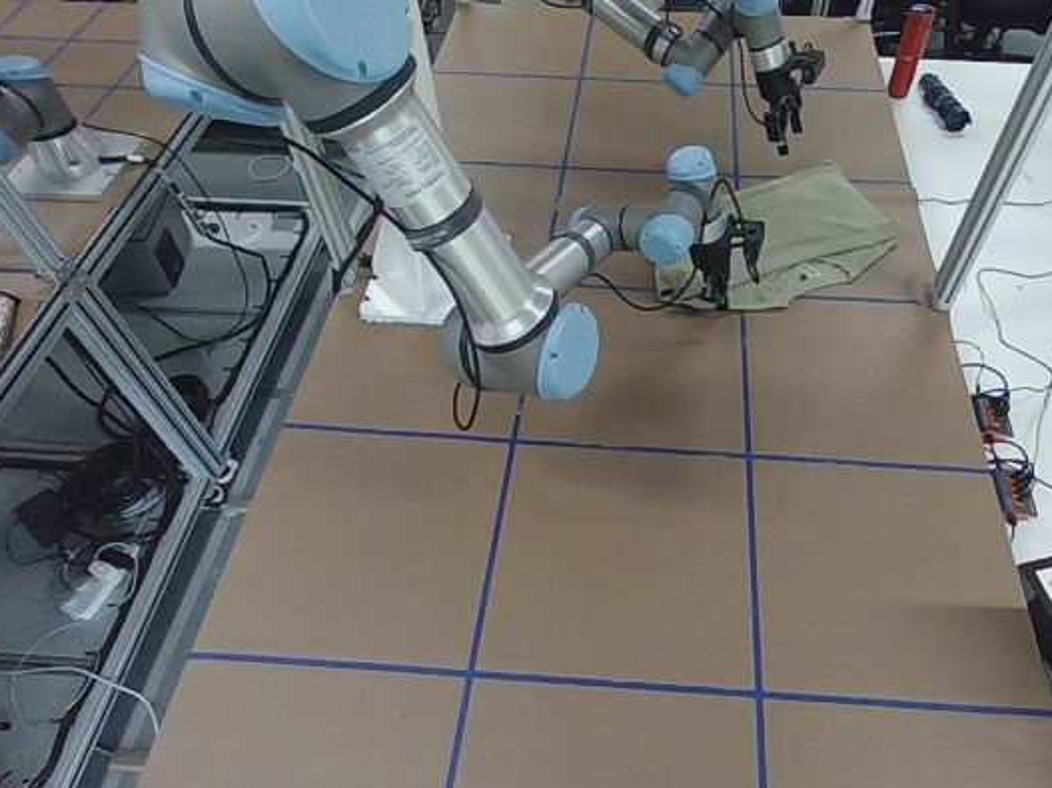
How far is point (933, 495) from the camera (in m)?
1.196
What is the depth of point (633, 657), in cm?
103.7
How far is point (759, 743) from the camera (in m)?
0.973
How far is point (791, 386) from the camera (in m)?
1.337
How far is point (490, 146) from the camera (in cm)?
176.9
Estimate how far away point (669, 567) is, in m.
1.120
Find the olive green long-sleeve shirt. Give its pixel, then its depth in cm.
(791, 236), 156.5 cm
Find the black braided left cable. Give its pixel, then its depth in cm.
(709, 212), 118.1 cm
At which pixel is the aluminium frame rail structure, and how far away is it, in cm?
(124, 388), 175.6 cm
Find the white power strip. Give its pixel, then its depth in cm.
(90, 595), 185.6 cm
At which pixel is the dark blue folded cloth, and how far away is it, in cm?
(945, 102), 202.2 cm
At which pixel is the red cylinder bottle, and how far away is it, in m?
(917, 32), 1.951 m
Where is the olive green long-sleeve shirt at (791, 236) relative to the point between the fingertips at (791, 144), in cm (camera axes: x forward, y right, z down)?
-3.1, -0.8, 20.8
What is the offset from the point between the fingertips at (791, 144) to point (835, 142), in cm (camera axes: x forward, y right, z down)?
19.0, 15.3, -8.8
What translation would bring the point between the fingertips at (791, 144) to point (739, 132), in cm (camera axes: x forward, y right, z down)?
21.7, -7.5, -12.4
